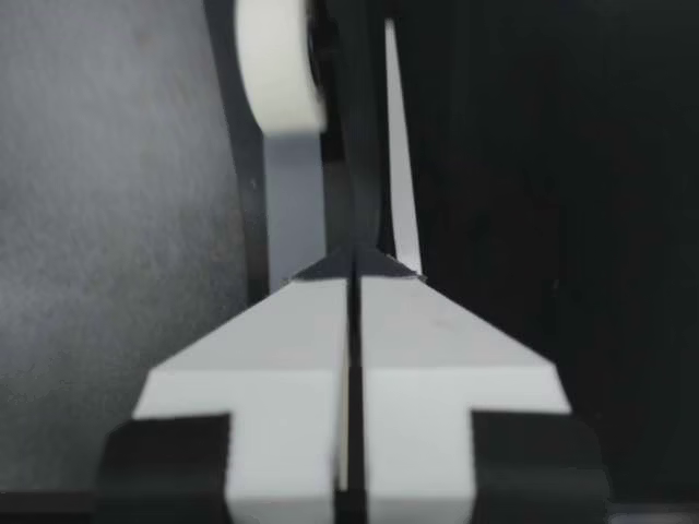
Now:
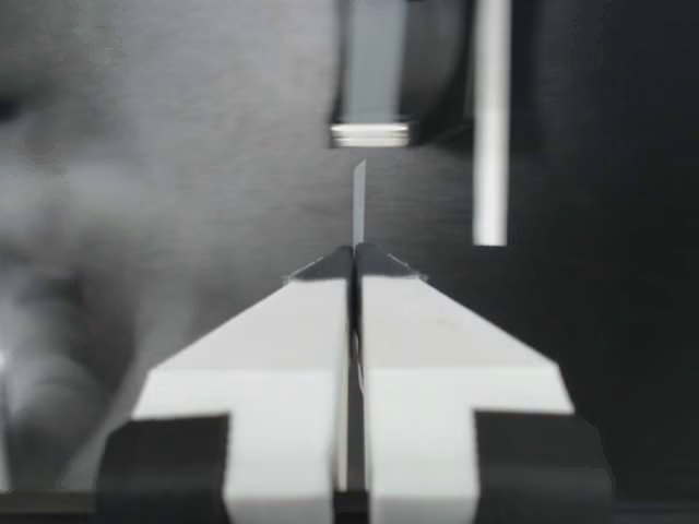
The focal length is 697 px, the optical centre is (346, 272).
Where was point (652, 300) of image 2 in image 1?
[597, 431]
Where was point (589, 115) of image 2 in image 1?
[514, 251]
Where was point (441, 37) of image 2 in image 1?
[365, 194]
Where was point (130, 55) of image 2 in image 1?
out of view
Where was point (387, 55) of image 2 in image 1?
[309, 219]
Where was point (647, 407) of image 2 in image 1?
out of view
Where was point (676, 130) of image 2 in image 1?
[602, 262]
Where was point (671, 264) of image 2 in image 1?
[611, 394]
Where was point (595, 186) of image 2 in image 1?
[528, 322]
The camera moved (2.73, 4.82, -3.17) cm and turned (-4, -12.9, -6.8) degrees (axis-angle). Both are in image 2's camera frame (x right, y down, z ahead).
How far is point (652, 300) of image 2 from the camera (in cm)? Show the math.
Same point in image 1: (597, 431)
Lens distortion: small
Corrected for the turn = (597, 431) rotated by (4, 12.9, 6.8) degrees = (766, 436)
Disparity in y = 436 - 300 = 136 px
Pixels from centre = 436 - 272 = 164 px
Depth = (focal length * move down - pixels from centre * move ahead) / disparity = (697 * 4.82 - 164 * (-3.17)) / 136 = (3359.54 - (-519.88)) / 136 = 3879.42 / 136 = 28.5 cm
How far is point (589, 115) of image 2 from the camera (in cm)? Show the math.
Same point in image 1: (514, 251)
Lens distortion: small
Corrected for the turn = (514, 251) rotated by (4, 12.9, 6.8) degrees = (698, 230)
Disparity in y = 230 - 115 = 115 px
Pixels from centre = 230 - 272 = -42 px
Depth = (focal length * move down - pixels from centre * move ahead) / disparity = (697 * 4.82 - (-42) * (-3.17)) / 115 = (3359.54 - 133.14) / 115 = 3226.4 / 115 = 28.1 cm
